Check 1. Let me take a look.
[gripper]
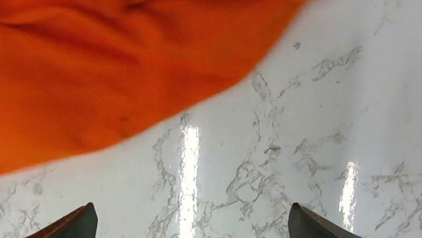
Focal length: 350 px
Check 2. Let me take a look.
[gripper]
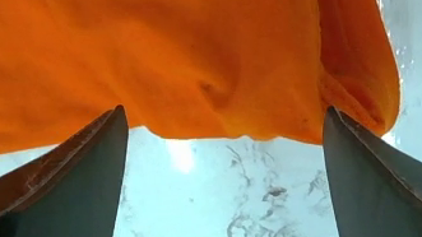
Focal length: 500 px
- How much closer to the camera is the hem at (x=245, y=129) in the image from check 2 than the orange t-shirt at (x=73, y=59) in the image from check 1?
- 9.3 cm.
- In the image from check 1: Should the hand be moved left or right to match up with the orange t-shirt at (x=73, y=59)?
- Left.
